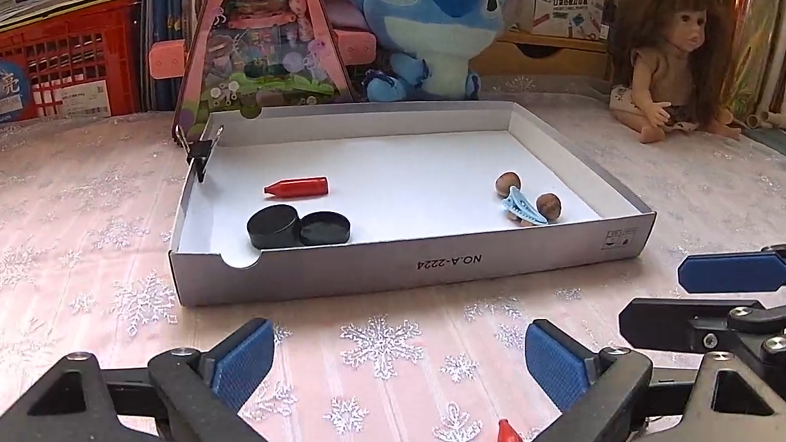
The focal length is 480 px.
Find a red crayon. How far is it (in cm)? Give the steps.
Location: (311, 186)
Edges: (263, 190), (327, 186)
Size in the image = sqrt((327 - 263)**2 + (190 - 186)**2) = 64 px
Real size ~ 4.6 cm
Distance = focal length * real size / size in the image = 480 * 4.6 / 64 = 34.5 cm
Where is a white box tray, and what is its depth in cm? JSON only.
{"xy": [411, 172], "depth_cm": 38.8}
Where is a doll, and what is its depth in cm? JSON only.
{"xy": [670, 36], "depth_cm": 52.0}
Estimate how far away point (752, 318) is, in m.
0.115
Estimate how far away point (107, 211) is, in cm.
30.2
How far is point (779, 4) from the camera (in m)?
0.609
